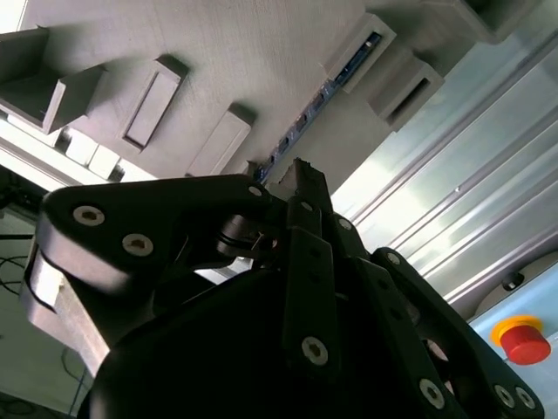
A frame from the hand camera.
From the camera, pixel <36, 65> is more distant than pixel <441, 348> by 9.8 centimetres.
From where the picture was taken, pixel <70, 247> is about 7.0 centimetres away.
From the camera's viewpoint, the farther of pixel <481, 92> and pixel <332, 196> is pixel <332, 196>.
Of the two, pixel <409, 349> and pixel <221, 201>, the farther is pixel <221, 201>.
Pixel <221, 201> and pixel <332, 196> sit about 15.2 centimetres from each other.
